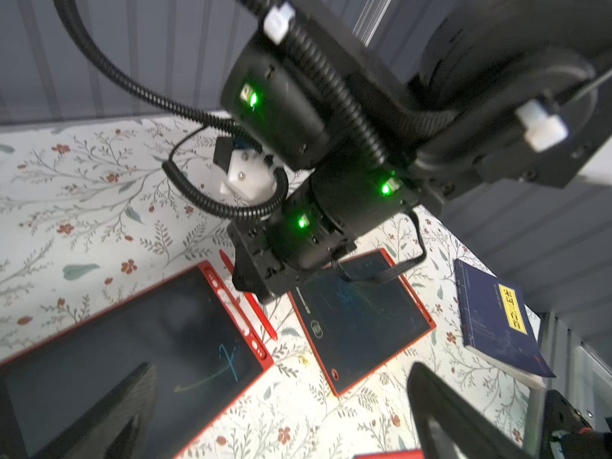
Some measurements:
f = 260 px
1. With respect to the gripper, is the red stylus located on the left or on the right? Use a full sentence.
To grasp the red stylus, the jaws have to slide left.
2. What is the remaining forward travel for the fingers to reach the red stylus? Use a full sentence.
The axial distance from the jaws to the red stylus is 230 mm.
